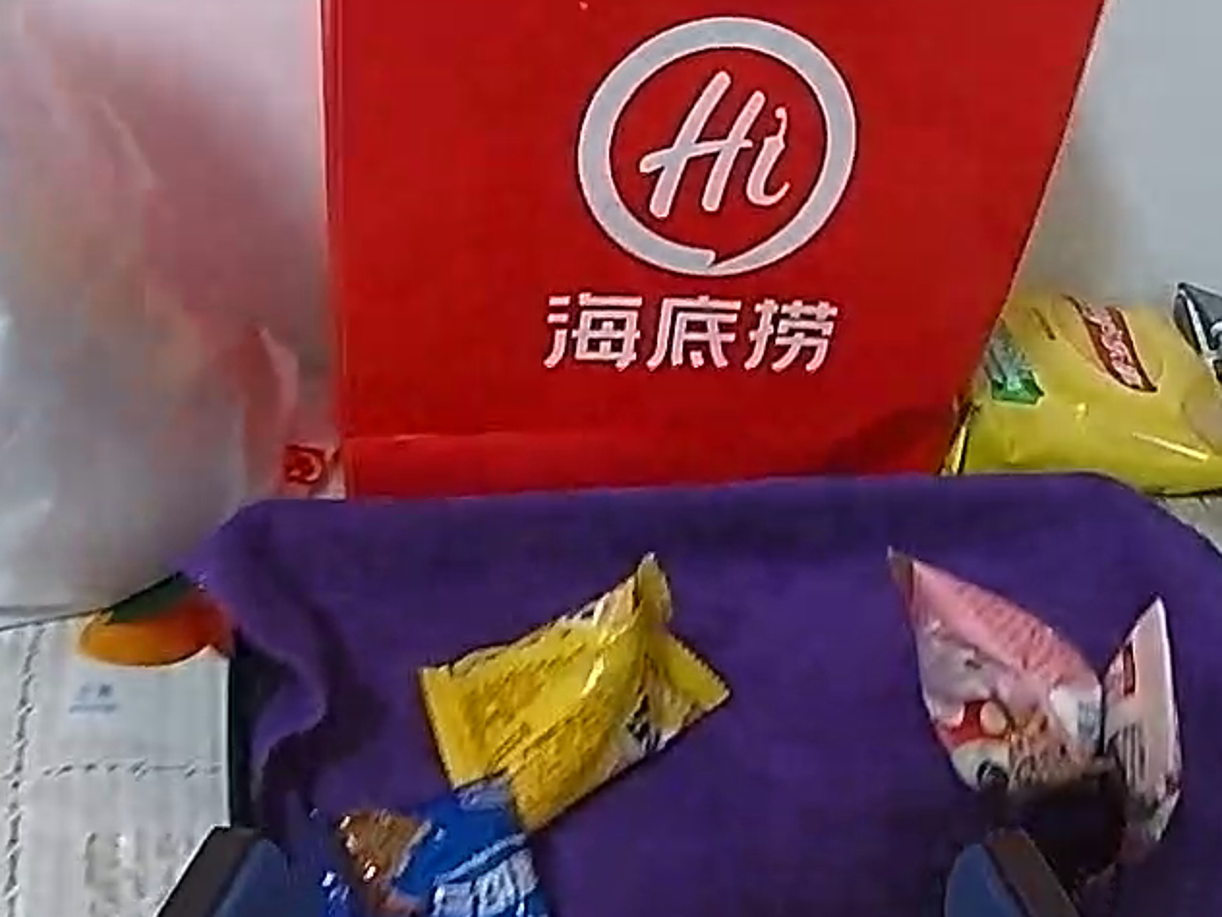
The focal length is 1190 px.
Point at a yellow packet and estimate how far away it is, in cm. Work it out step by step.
Pixel: (548, 714)
Edges: (532, 630), (611, 777)
Size in the image = sqrt((611 - 532)**2 + (777 - 630)**2) = 167 px
Real size ~ 4.6 cm
Distance from the camera = focal length * real size / size in the image = 1190 * 4.6 / 167 = 32.8 cm
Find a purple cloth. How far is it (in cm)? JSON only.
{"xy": [741, 888], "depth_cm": 32.4}
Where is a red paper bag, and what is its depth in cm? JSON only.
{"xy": [710, 41], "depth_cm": 30.8}
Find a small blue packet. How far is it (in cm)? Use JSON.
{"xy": [420, 888], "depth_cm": 28.8}
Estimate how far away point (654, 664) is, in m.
0.342
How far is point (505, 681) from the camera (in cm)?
33.2
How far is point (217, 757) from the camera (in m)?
0.339
